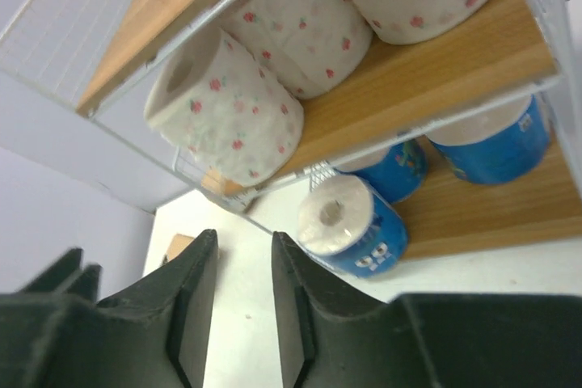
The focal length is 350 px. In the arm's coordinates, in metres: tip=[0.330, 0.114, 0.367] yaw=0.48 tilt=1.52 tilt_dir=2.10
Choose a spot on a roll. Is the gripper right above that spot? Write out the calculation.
Roll: at (223, 111)
Spot straight below the gripper: (477, 358)
Offset right in the picture ≈ -0.054 m
Offset up in the picture ≈ 0.149 m
Picture right, in the arm's axes = (cos(yaw), sin(yaw)) = (cos(0.48), sin(0.48)) = (0.887, 0.462)
Picture up, in the arm's axes = (-sin(yaw), cos(yaw)) = (-0.462, 0.887)
Move = offset right × picture right + offset up × picture up = -0.054 × (0.887, 0.462) + 0.149 × (-0.462, 0.887) = (-0.117, 0.107) m
Target = tip + move = (0.330, 0.114) + (-0.117, 0.107) = (0.213, 0.221) m
Distance to move = √((-0.117)² + 0.107²) = 0.159 m
Lined up (within 0.02 m)? 0.159 ≥ 0.02, so no
